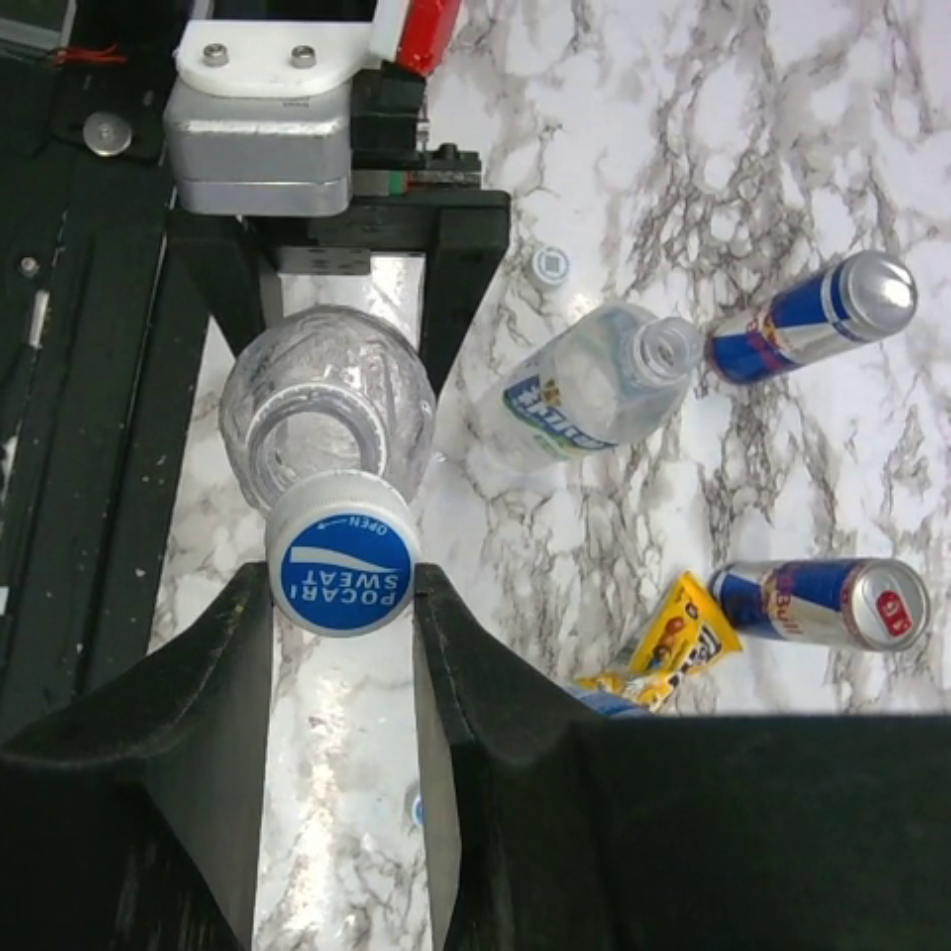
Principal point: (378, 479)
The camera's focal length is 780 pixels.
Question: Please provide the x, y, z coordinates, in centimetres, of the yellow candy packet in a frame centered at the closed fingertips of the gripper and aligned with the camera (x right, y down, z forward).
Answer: (20.9, 8.3, 36.1)

